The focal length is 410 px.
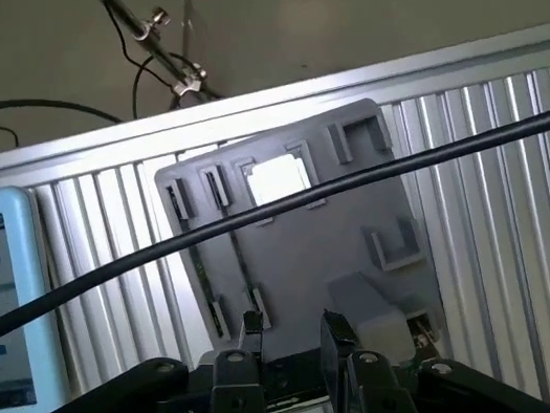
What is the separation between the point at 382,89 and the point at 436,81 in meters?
0.05

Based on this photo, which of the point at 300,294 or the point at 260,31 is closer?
the point at 300,294

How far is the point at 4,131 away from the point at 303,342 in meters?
1.20

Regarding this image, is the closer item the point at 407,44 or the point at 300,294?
the point at 300,294

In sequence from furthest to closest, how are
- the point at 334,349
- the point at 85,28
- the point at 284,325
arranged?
the point at 85,28 → the point at 284,325 → the point at 334,349

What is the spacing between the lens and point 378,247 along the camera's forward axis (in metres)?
0.33

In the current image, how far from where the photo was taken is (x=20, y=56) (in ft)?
3.83

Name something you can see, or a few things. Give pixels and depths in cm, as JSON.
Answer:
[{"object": "tray", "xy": [348, 255], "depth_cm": 36.7}]

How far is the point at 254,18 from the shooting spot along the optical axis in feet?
3.91

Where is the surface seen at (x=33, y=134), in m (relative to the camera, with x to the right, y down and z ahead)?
(-0.713, -0.211, 1.185)

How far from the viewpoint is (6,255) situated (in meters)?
0.34

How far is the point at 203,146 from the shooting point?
1.224 feet

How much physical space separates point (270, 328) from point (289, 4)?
1080 mm

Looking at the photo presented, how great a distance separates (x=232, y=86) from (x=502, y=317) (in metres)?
0.99

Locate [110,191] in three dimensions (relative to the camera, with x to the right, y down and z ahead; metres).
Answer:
(-0.151, -0.014, 0.373)

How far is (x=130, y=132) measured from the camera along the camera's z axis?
0.37m

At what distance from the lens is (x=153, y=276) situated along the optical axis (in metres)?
0.38

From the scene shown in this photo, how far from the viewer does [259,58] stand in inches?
46.98
